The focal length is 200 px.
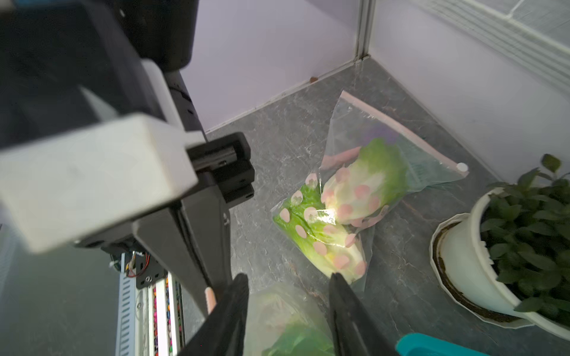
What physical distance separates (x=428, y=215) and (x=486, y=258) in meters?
0.171

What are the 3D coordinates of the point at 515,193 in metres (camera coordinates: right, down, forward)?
(0.281, 0.023, 0.244)

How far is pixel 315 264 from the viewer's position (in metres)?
0.356

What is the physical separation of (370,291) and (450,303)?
125mm

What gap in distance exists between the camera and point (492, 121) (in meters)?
0.387

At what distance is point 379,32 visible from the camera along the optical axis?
57.3 cm

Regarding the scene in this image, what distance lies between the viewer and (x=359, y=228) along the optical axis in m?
0.330

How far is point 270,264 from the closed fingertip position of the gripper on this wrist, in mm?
355

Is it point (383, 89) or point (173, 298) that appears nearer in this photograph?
point (173, 298)

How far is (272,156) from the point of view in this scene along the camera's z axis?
54.6 centimetres

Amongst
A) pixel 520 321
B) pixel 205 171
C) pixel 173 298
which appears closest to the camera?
pixel 205 171

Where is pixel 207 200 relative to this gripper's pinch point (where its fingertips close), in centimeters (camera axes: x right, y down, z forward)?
(-4.5, -3.6, 1.8)

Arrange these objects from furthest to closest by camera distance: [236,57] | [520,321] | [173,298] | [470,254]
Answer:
[236,57]
[173,298]
[520,321]
[470,254]

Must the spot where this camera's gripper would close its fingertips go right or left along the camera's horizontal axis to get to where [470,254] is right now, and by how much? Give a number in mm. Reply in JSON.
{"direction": "right", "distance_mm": 251}

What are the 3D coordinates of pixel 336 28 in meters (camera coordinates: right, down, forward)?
(0.148, -0.396, 0.586)

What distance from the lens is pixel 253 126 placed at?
608 millimetres

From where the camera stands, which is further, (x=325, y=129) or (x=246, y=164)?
(x=325, y=129)

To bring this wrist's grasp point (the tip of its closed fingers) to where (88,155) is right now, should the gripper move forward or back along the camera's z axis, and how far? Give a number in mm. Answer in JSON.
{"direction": "back", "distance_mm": 53}

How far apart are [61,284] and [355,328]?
30.11 inches

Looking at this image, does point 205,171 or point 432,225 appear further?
point 432,225

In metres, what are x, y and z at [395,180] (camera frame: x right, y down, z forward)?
(0.189, 0.012, 0.347)

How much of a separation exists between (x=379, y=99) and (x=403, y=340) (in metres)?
0.506

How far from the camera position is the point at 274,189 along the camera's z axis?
0.501 meters

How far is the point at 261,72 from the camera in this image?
1.969ft

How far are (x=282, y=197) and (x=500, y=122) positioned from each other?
45.1 centimetres

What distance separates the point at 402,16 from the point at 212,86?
51.8cm

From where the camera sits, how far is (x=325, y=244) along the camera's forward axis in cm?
32.8
